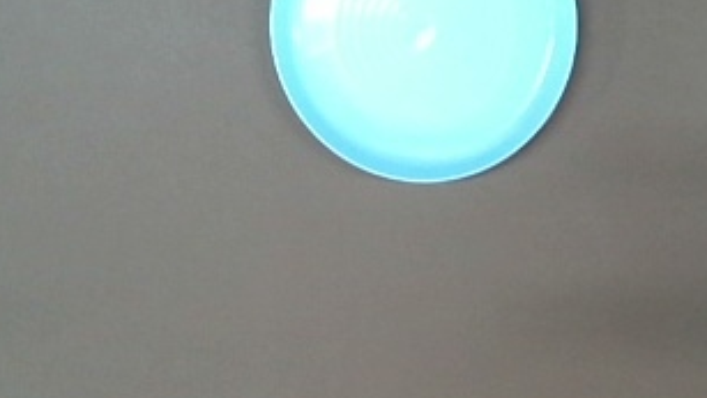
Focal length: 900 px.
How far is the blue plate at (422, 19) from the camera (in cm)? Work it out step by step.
Physical size ≈ 18.6 cm
Opposite edges: (270, 24), (576, 24)
Apparent size = 576 - 270 = 306 px
Distance from the camera = focal length * physical size / apparent size = 900 * 18.6 / 306 = 54.7 cm
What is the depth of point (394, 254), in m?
0.59
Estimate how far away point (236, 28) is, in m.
0.56
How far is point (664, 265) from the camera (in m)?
0.58
